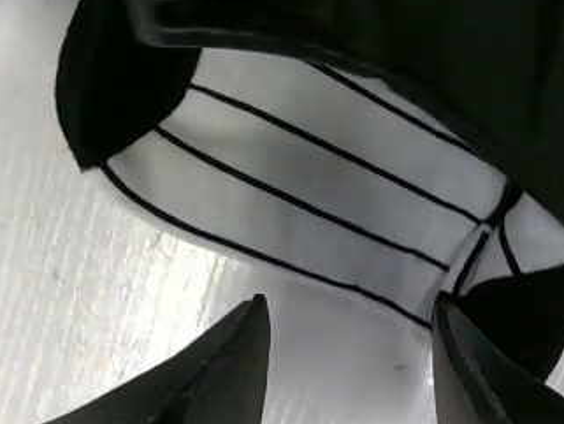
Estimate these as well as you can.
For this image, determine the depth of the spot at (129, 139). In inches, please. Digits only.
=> 7.2
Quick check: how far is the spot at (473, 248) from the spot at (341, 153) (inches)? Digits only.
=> 1.8
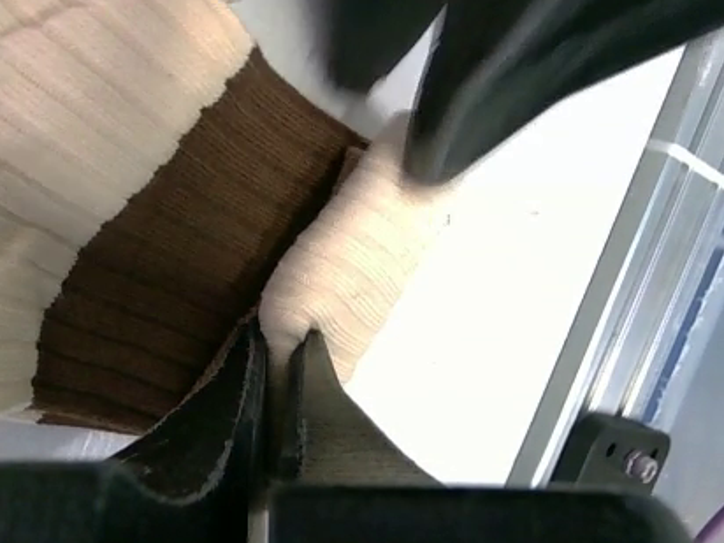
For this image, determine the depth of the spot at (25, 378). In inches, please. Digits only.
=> 4.4
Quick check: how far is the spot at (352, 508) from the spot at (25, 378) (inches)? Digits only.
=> 3.8
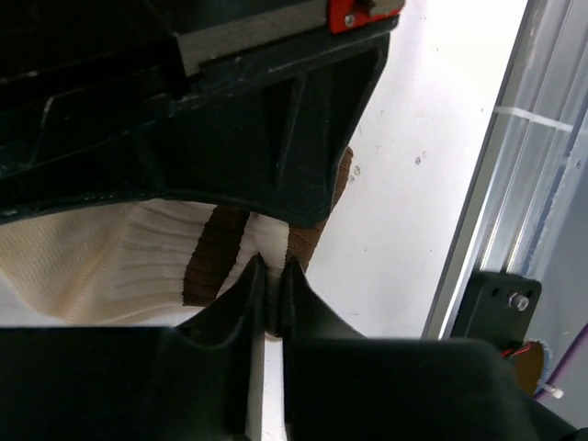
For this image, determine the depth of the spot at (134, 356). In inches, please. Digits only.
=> 1.3
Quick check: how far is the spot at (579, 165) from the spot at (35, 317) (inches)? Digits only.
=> 12.8
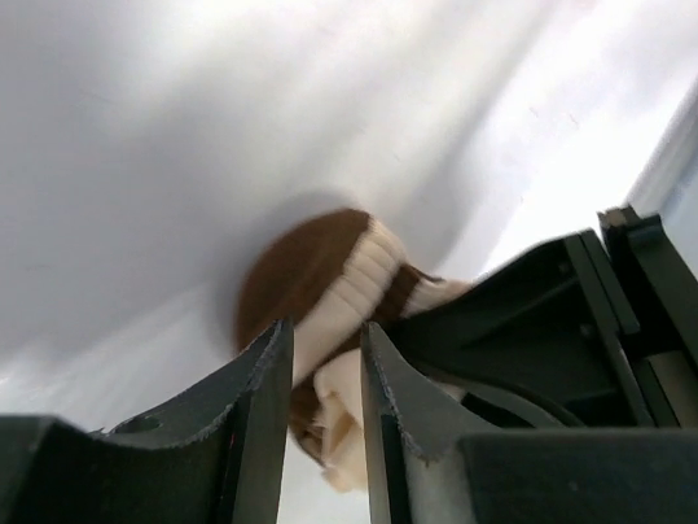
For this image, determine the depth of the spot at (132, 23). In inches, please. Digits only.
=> 4.8
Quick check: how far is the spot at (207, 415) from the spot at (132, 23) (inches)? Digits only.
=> 3.8
